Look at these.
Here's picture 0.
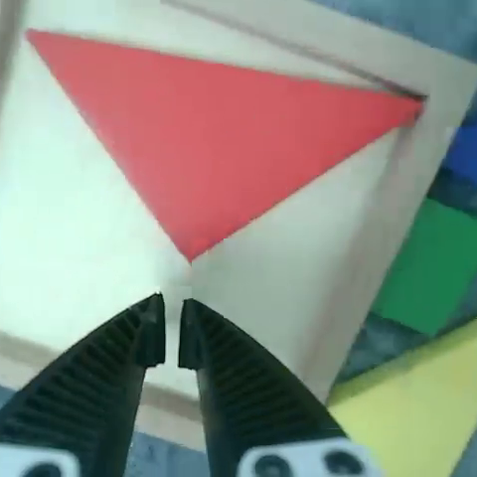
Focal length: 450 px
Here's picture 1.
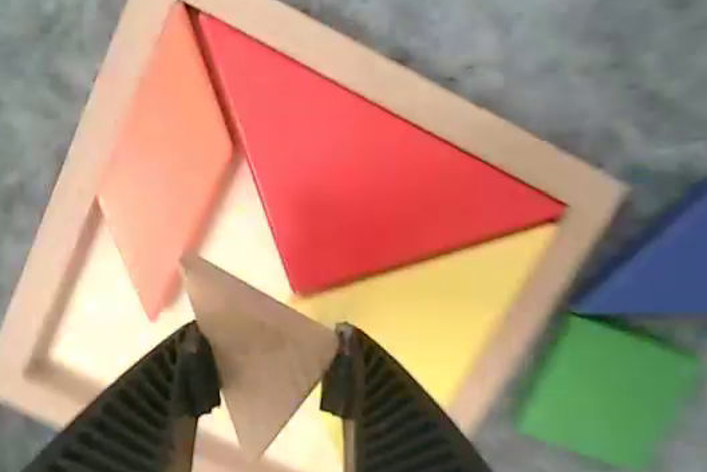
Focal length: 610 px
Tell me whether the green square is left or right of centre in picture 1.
right
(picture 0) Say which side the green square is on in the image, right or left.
right
